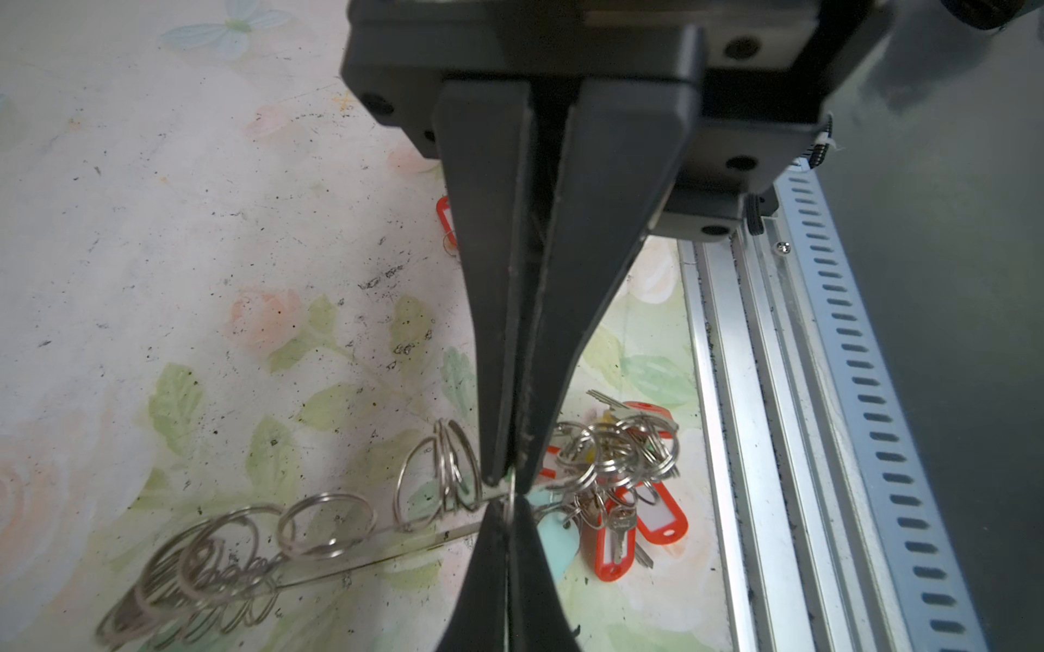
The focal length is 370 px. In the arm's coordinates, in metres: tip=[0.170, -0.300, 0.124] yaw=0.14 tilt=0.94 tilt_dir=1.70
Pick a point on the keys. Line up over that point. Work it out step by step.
Keys: pixel (619, 527)
Going straight down, the gripper lands at: (502, 519)
Error right in the picture ≈ 0.060 m
Error up in the picture ≈ -0.004 m
Picture right, in the arm's axes = (cos(yaw), sin(yaw)) = (cos(0.14), sin(0.14)) = (0.990, 0.140)
Picture up, in the arm's axes = (-sin(yaw), cos(yaw)) = (-0.140, 0.990)
Move = error right * picture right + error up * picture up = 0.060 * (0.990, 0.140) + (-0.004) * (-0.140, 0.990) = (0.060, 0.004) m
New position = tip + move = (0.170, -0.300) + (0.060, 0.004) = (0.230, -0.296) m
Length of the move = sqrt(0.060^2 + 0.004^2) = 0.060 m
Lined up already (within 0.02 m)? 0.060 >= 0.02, so no
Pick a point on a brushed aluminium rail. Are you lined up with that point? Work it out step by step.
Brushed aluminium rail: pixel (751, 451)
Going straight down, the gripper lands at: (502, 519)
Error right in the picture ≈ 0.150 m
Error up in the picture ≈ 0.032 m
Picture right, in the arm's axes = (cos(yaw), sin(yaw)) = (cos(0.14), sin(0.14)) = (0.990, 0.140)
Picture up, in the arm's axes = (-sin(yaw), cos(yaw)) = (-0.140, 0.990)
Move = error right * picture right + error up * picture up = 0.150 * (0.990, 0.140) + 0.032 * (-0.140, 0.990) = (0.144, 0.053) m
New position = tip + move = (0.170, -0.300) + (0.144, 0.053) = (0.314, -0.247) m
Length of the move = sqrt(0.144^2 + 0.053^2) = 0.153 m
Lined up (within 0.02 m)? 0.153 >= 0.02, so no
